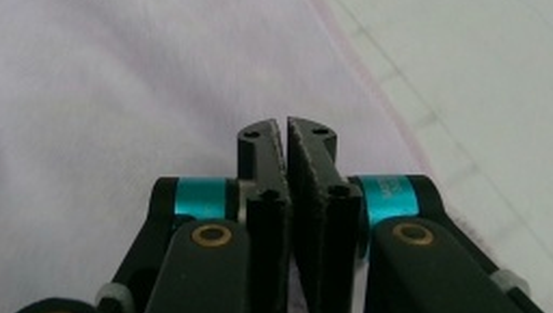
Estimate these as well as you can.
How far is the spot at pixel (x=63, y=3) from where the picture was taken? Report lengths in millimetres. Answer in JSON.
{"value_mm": 161}
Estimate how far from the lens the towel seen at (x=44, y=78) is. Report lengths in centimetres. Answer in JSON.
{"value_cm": 14.8}
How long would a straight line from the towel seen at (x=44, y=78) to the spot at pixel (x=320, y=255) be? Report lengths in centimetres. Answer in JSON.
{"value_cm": 11.5}
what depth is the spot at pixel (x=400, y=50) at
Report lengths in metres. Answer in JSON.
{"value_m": 0.166}
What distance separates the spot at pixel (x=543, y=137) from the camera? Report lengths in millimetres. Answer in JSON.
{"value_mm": 157}
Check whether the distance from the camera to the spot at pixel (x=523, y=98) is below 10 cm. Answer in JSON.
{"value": false}
